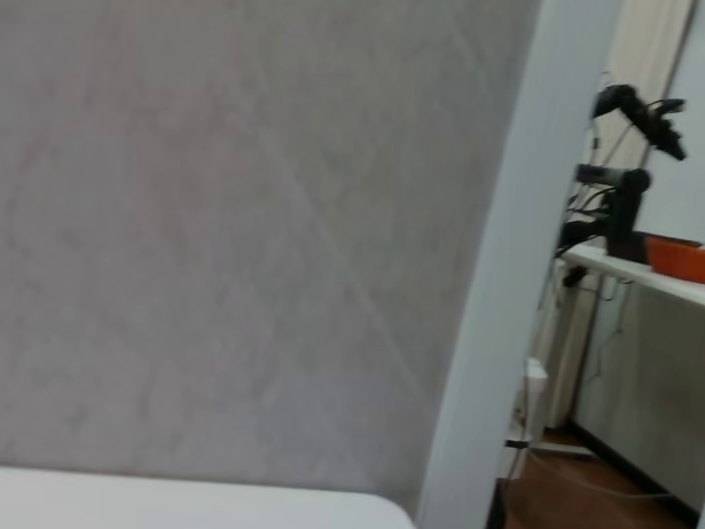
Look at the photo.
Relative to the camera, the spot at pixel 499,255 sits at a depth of 54.7 centimetres.
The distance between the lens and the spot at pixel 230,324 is 51.7 centimetres.
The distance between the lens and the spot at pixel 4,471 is 49.3 centimetres.
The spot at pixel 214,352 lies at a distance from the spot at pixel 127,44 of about 22.3 centimetres.
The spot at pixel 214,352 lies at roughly 51.8 centimetres from the camera.
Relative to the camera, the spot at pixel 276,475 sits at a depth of 54.6 centimetres.
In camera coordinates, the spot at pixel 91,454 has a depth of 51.5 centimetres.
